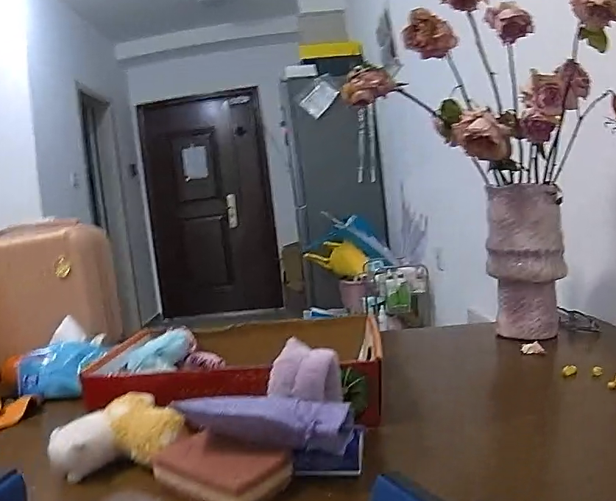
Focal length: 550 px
Input: Camera-wise, pixel x=144, y=138 or pixel x=368, y=301, which is closer?
Output: pixel x=368, y=301
Input: Give me the range from the camera to pixel x=132, y=20. No need to be exact. Write numbers in words.
Output: four hundred twenty-two centimetres
Input: Which sits further from the lens, pixel x=48, y=79 or pixel x=455, y=319?
Output: pixel x=48, y=79
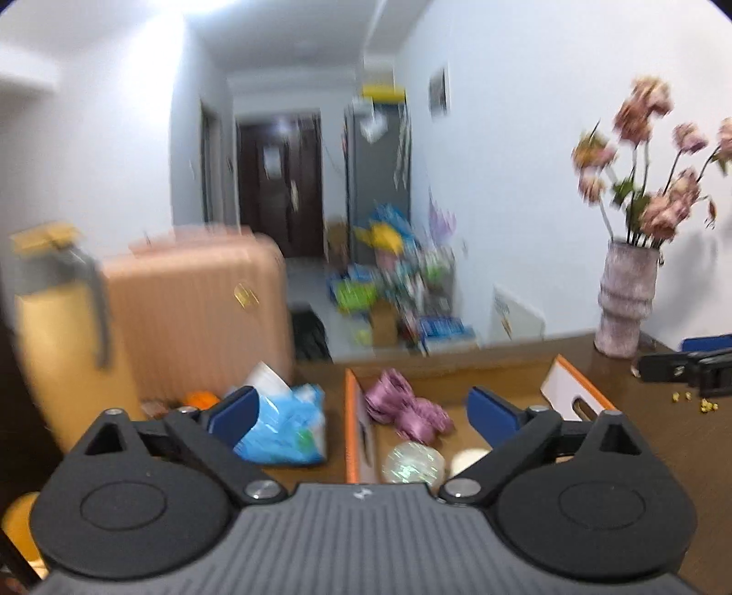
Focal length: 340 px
Input: Camera-wise, pixel x=619, y=162 or pixel x=385, y=325, which is closer?
Output: pixel x=619, y=162
Input: Give me the range from the camera to pixel x=367, y=76. No need to be exact. Write numbers in words.
Output: three hundred eleven centimetres
Input: Which sits further from the lens, pixel x=100, y=182 or pixel x=331, y=513?
Output: pixel x=100, y=182
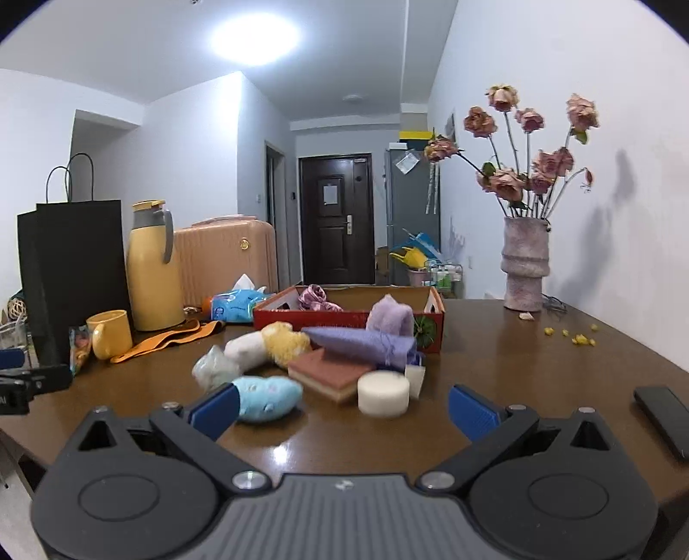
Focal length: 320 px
Input: Camera-wise, pixel x=175, y=265 or pixel x=132, y=113, which is closer?
Output: pixel x=175, y=265
Input: Give me the range from the camera to pixel x=389, y=73. No need to be exact. Write numbers in words.
Output: two hundred eighty-three centimetres
Input: Which sits further from the lens, pixel x=510, y=253 or pixel x=467, y=349?
Output: pixel x=510, y=253
